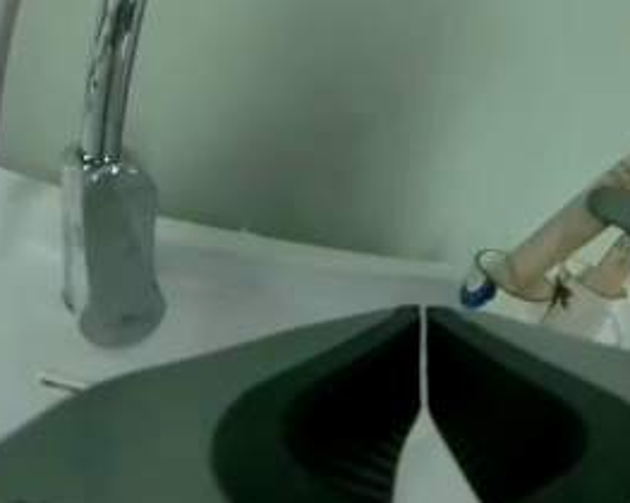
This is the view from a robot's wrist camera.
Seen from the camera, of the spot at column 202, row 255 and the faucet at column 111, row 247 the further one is the spot at column 202, row 255.
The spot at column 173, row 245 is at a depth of 29.4 centimetres.
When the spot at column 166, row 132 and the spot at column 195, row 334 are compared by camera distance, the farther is the spot at column 166, row 132.
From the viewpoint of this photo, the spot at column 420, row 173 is 44.9 centimetres away.
